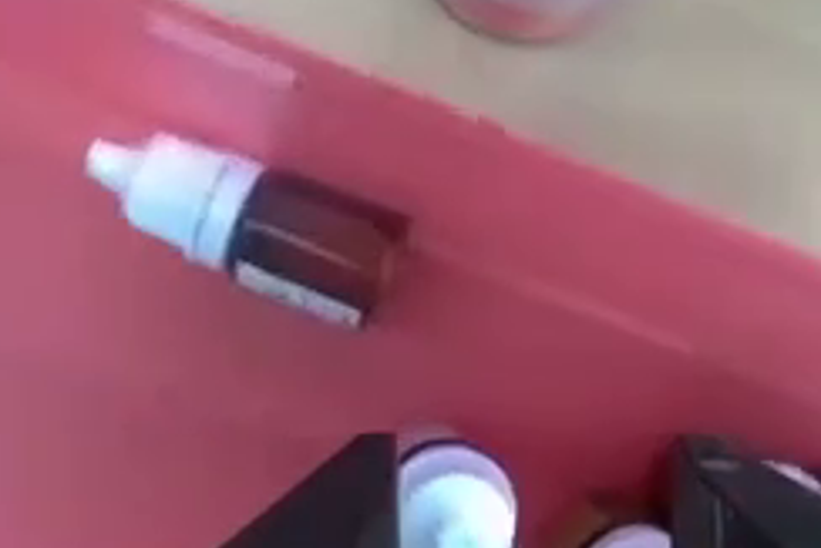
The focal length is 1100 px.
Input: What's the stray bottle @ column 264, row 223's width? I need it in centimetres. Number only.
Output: 1.7
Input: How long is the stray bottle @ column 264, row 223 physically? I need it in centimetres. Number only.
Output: 4.9
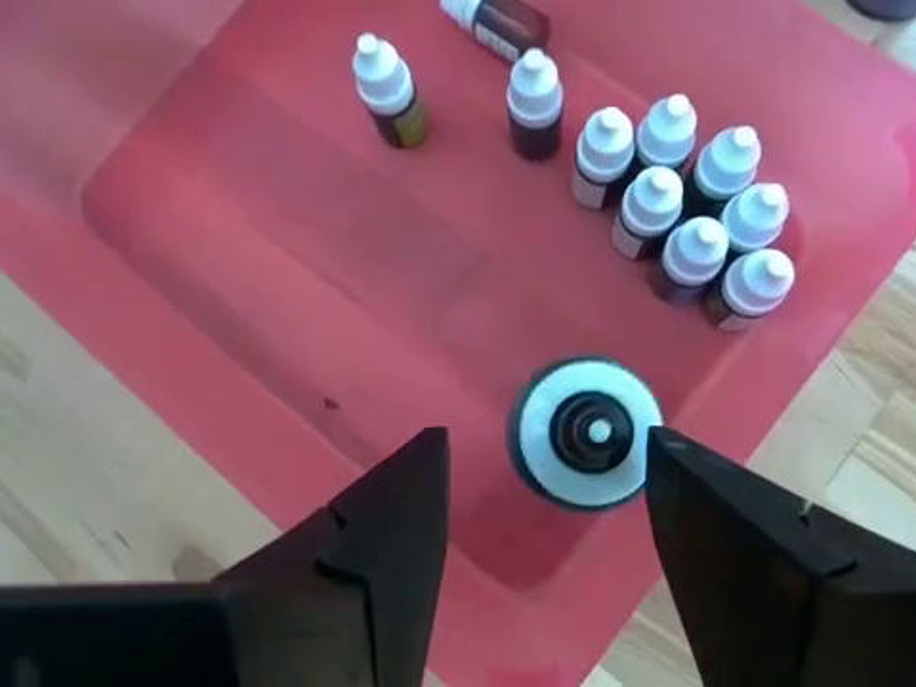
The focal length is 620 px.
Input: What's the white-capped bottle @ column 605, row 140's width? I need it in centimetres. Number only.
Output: 1.6
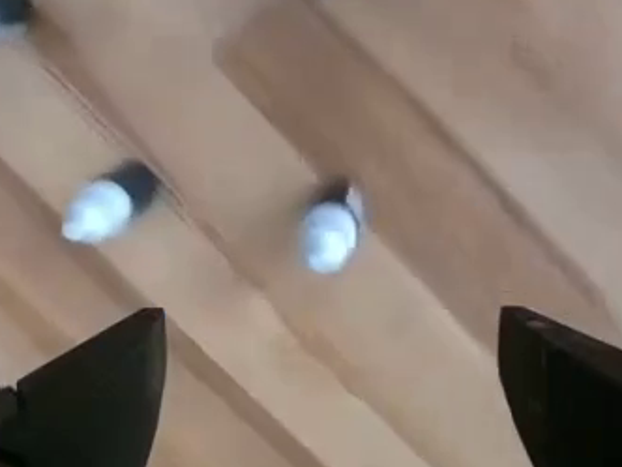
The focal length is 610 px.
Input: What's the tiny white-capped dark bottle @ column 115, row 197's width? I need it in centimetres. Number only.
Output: 1.8
